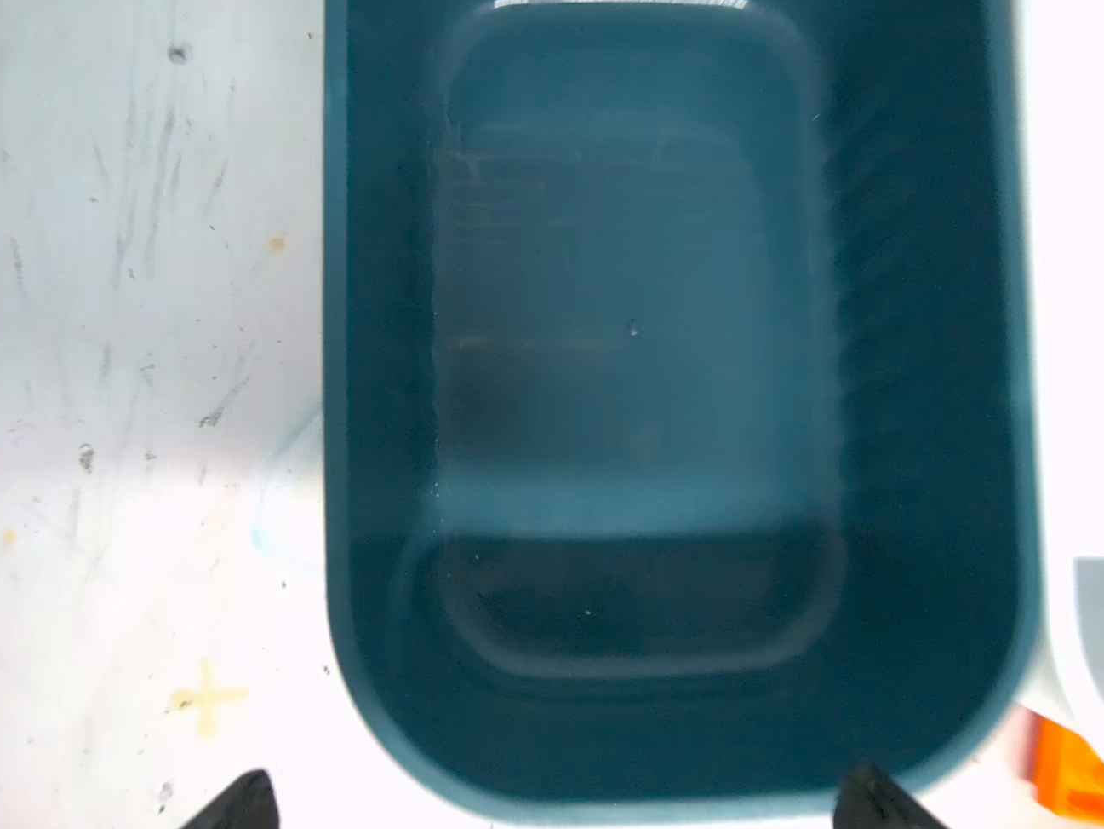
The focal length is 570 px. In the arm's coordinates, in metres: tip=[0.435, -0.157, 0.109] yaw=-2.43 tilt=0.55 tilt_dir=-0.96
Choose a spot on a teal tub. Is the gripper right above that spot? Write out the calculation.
Teal tub: at (934, 434)
Spot straight below the gripper: (533, 646)
Gap right in the picture ≈ 0.108 m
Gap up in the picture ≈ 0.060 m
Picture right, in the arm's axes = (cos(yaw), sin(yaw)) = (cos(-2.43), sin(-2.43)) = (-0.757, -0.653)
Picture up, in the arm's axes = (-sin(yaw), cos(yaw)) = (0.653, -0.757)
Move = gap right · picture right + gap up · picture up = 0.108 · (-0.757, -0.653) + 0.060 · (0.653, -0.757) = (-0.043, -0.116) m
Goal = tip + move = (0.435, -0.157) + (-0.043, -0.116) = (0.392, -0.273) m
Distance to move = √((-0.043)² + (-0.116)²) = 0.124 m
Lined up (within 0.02 m)? 0.124 ≥ 0.02, so no
